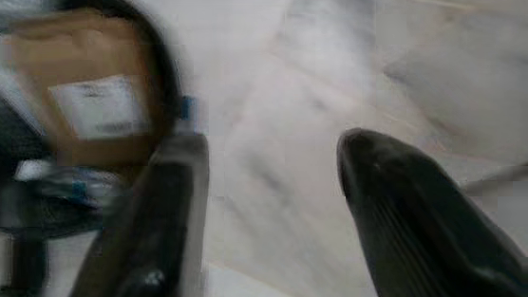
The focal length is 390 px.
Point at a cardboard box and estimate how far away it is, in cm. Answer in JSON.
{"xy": [84, 61], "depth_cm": 43.2}
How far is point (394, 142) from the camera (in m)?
0.084
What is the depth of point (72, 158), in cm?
54.5
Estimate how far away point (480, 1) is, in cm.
79.1
